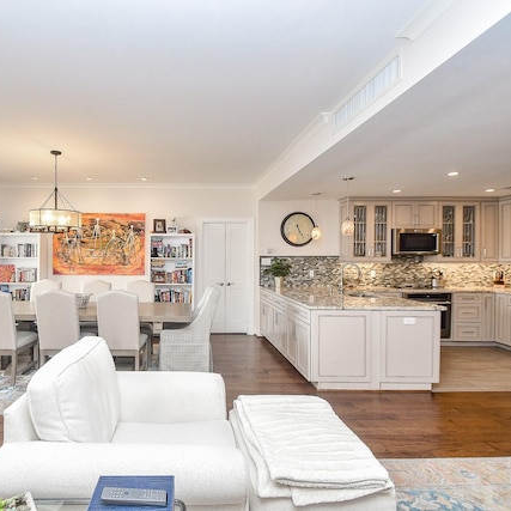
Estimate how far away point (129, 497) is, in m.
1.074
